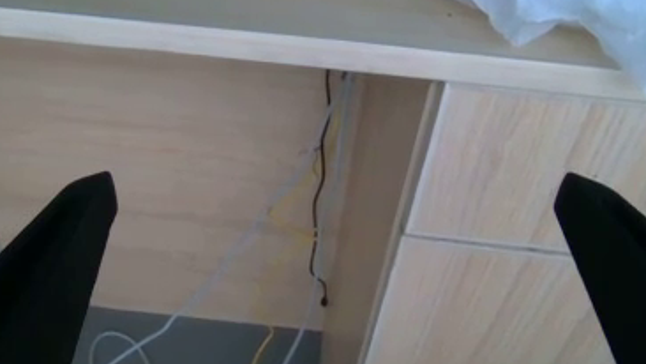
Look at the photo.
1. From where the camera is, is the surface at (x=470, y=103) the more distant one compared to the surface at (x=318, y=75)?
Nope.
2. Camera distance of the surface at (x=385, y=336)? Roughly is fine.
That's 54 cm.
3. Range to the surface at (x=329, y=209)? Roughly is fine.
It's about 104 cm away.
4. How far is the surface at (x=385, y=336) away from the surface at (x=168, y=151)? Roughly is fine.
They're about 60 cm apart.
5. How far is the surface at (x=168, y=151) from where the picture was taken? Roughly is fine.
The camera is 101 cm from the surface at (x=168, y=151).
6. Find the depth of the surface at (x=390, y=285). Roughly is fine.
I'd estimate 50 cm.
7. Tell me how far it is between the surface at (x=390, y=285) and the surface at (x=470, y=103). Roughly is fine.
I'd say 18 cm.
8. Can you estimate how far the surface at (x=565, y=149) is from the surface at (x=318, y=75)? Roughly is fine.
That's roughly 55 cm.
